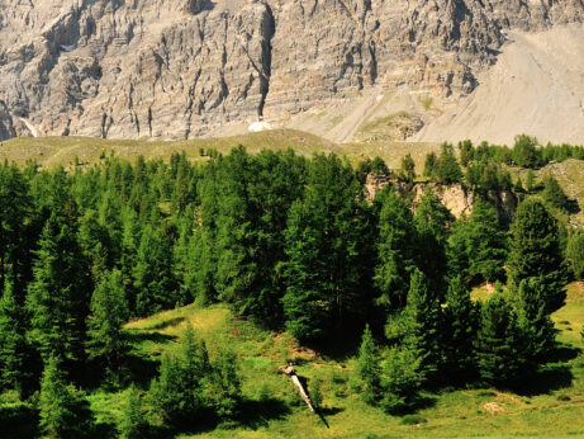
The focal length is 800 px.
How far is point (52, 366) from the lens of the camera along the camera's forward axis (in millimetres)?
68347

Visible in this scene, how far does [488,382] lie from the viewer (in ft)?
261

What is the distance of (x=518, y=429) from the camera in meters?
70.3

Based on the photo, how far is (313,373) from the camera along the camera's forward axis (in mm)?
77867

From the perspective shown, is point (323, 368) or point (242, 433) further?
point (323, 368)

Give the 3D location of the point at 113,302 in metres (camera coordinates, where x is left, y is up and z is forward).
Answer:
(17.03, -7.96, 74.93)

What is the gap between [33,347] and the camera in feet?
245

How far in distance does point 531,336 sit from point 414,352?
12.3 metres

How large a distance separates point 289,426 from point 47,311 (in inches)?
1003

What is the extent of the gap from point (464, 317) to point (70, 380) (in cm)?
3915

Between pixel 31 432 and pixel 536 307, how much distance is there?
50.3 m

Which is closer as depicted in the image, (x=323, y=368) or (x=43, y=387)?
(x=43, y=387)

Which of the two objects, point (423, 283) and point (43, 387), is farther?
point (423, 283)

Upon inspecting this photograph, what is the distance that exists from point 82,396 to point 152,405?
9.31 m

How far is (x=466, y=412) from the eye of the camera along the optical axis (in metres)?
73.7

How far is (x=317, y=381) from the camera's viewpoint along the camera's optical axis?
7461cm

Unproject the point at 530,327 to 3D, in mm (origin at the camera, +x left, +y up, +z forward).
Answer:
(-22635, -10617, 80960)

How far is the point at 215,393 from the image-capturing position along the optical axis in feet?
226

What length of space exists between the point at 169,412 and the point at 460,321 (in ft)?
102

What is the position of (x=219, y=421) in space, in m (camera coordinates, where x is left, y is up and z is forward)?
(6.25, -17.52, 68.50)

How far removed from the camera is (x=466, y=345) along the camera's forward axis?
8061 centimetres
